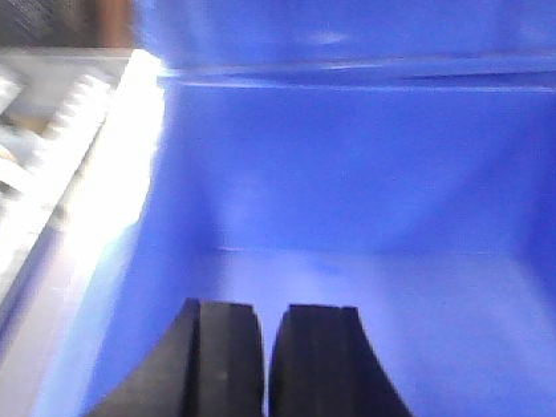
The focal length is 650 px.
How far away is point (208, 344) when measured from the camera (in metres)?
0.105

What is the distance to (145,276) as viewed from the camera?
1.263ft

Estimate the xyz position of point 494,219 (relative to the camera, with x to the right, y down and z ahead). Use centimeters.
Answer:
(19.7, 1.0, 61.2)

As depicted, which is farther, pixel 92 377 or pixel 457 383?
pixel 457 383

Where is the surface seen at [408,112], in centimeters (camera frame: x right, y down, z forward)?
(11.0, -8.2, 56.6)

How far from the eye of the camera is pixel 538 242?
590 millimetres

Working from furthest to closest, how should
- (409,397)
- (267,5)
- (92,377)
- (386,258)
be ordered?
(386,258)
(267,5)
(409,397)
(92,377)

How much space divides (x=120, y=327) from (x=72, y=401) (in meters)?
0.066

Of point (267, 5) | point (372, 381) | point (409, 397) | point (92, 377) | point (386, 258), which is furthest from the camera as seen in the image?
point (386, 258)

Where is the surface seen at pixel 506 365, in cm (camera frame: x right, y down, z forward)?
(17.2, 11.9, 51.0)

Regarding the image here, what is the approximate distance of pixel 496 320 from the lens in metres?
0.552

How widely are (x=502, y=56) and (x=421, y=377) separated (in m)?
0.282

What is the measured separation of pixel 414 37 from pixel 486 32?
0.060 m

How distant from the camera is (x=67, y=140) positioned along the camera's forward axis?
0.899 meters

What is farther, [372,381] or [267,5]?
[267,5]

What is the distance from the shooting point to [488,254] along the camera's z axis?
2.058 ft

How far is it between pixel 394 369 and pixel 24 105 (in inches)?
33.60

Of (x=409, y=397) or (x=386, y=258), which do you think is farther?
(x=386, y=258)

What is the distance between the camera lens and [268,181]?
59.2 cm

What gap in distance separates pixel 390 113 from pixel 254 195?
0.141 meters

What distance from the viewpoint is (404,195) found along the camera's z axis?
60.0cm

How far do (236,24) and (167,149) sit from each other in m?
0.151

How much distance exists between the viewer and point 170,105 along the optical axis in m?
0.530
